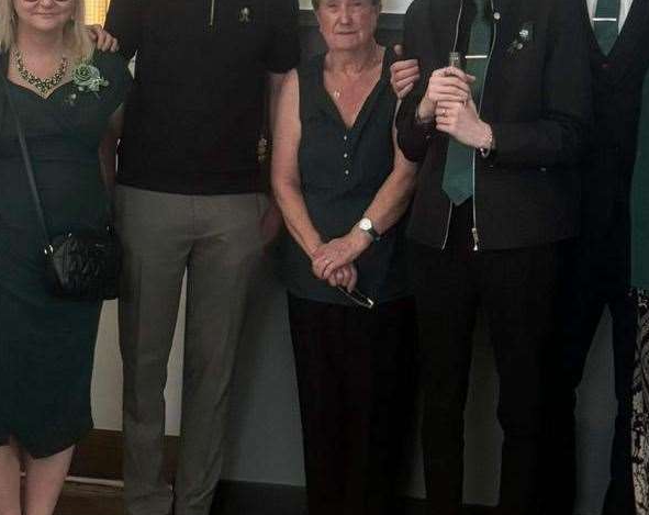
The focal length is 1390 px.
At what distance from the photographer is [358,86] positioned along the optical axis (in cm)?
347

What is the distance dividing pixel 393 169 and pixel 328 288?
34 cm

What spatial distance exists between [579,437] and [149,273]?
1.24 meters

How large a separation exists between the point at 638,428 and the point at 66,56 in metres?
1.61

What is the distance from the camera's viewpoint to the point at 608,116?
3.23 m

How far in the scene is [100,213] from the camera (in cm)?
345

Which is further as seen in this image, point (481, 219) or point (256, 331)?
point (256, 331)

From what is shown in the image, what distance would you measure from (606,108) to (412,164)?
0.49 metres

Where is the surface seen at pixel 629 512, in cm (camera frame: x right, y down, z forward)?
(74, 62, 340)

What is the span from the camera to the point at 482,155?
307 centimetres

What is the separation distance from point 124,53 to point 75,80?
0.21m

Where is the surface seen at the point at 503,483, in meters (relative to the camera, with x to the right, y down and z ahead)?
(0.42, 0.53, 3.26)

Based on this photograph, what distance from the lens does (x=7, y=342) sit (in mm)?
3405

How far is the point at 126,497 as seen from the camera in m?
3.68

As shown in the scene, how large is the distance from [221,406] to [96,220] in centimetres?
62

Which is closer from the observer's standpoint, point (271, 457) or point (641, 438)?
point (641, 438)

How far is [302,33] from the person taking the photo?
3.76 meters

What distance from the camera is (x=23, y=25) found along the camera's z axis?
132 inches

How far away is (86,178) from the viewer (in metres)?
3.40

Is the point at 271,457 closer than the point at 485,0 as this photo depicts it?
No

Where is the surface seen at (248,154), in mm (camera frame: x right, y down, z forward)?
(-194, -265, 3551)
